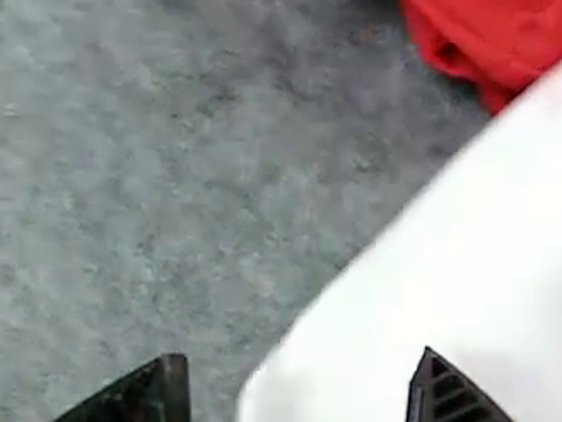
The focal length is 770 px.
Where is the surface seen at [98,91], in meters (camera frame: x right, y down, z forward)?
(-0.051, -0.033, 0.214)

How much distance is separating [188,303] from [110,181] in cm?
4.0

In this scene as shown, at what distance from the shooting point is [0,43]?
214 mm

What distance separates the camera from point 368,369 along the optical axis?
172mm

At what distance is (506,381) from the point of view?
0.17 metres

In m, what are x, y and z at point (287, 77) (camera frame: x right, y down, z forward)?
(0.002, -0.036, 0.214)

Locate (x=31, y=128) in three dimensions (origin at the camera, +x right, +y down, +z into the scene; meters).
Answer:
(-0.069, -0.023, 0.213)

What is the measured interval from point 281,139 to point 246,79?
0.74 inches

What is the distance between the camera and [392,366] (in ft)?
0.56

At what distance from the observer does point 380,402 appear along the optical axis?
0.17m

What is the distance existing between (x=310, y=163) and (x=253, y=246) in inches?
1.08

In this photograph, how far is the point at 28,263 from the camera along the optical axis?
0.693 feet

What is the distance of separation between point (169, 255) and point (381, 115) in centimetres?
6.9

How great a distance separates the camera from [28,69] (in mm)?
214

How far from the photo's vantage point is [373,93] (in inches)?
8.41

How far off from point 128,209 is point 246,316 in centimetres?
4.4

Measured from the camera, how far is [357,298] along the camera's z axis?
0.582 ft

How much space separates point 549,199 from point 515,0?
0.04 m
